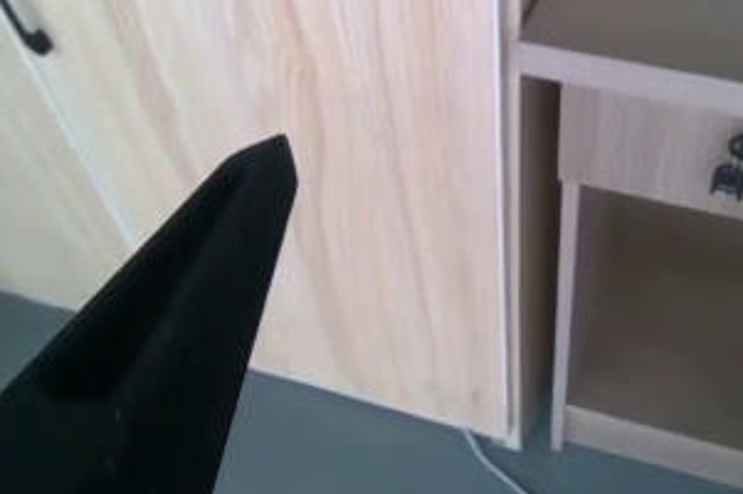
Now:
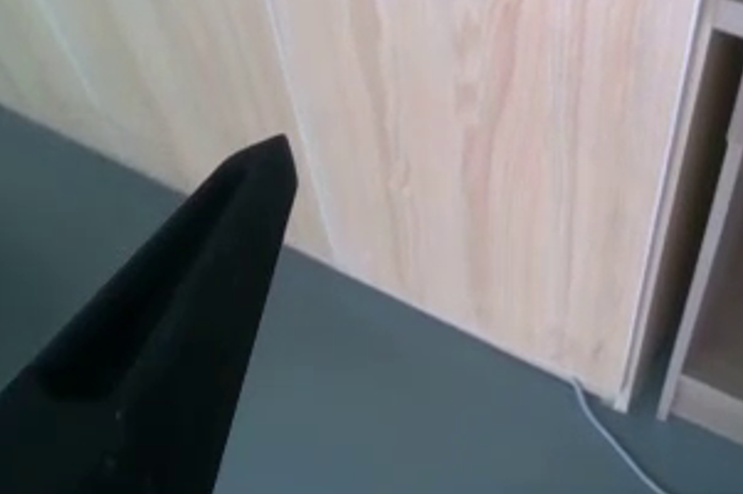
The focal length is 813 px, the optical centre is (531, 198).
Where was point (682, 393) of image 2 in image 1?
[571, 423]
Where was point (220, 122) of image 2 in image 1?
[26, 216]
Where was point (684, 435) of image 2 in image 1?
[582, 462]
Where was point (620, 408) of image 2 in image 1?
[513, 446]
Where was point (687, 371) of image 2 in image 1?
[571, 402]
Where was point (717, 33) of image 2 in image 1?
[525, 78]
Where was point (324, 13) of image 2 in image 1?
[109, 97]
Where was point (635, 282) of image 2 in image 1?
[498, 329]
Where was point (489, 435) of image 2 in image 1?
out of view
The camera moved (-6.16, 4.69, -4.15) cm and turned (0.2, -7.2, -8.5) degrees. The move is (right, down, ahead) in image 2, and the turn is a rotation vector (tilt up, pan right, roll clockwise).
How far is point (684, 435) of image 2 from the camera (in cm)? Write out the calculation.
In image 1: (582, 462)
Lens distortion: small
Without the rotation = (582, 462) rotated by (-0.2, 7.2, 8.5) degrees = (645, 481)
Disparity in y = 481 − 435 = 46 px
Pixels from centre = 481 − 198 = 283 px
Depth = (focal length × move down − pixels from centre × move ahead) / disparity = (813 × 4.69 − 283 × (-4.15)) / 46 = (3812.97 − (-1174.45)) / 46 = 4987.42 / 46 = 108.4 cm
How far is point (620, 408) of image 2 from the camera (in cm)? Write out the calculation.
In image 1: (513, 446)
Lens distortion: small
Without the rotation = (513, 446) rotated by (-0.2, 7.2, 8.5) degrees = (578, 452)
Disparity in y = 452 − 408 = 44 px
Pixels from centre = 452 − 198 = 254 px
Depth = (focal length × move down − pixels from centre × move ahead) / disparity = (813 × 4.69 − 254 × (-4.15)) / 44 = (3812.97 − (-1054.1)) / 44 = 4867.07 / 44 = 110.6 cm
